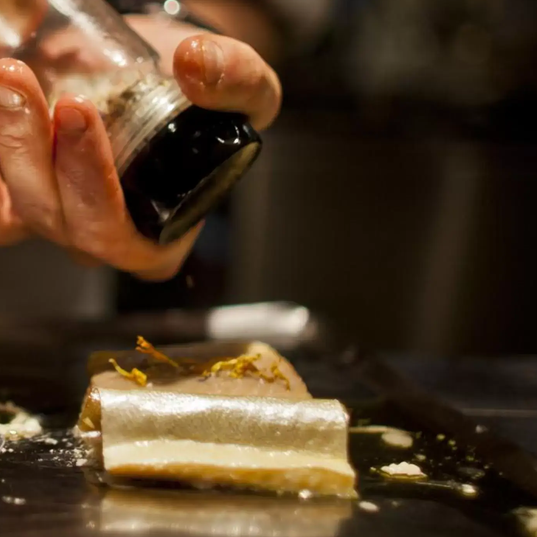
Query: The food portion at (216, 420) and the glass shaker at (100, 71): distance?
(A) 11.3 centimeters
(B) 17.0 centimeters
(C) 25.5 centimeters
Result: (A) 11.3 centimeters
